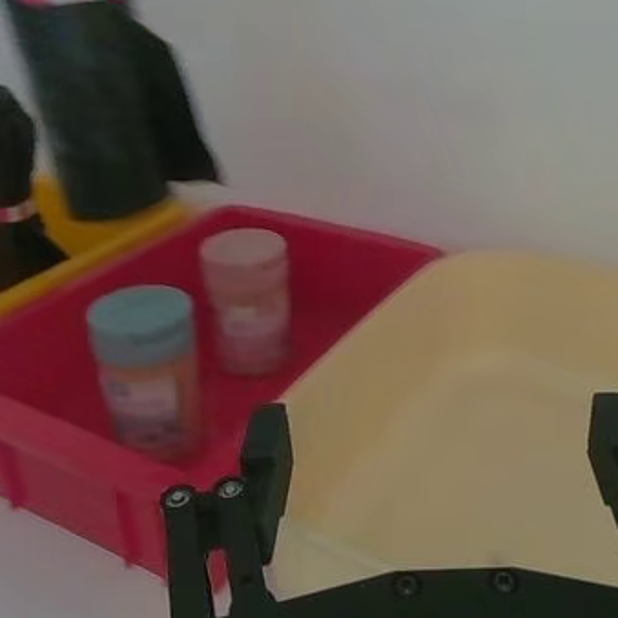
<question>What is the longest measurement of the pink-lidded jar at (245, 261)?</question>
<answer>89mm</answer>
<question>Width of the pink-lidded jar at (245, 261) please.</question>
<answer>45mm</answer>
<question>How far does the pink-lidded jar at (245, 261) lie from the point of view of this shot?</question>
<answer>410mm</answer>
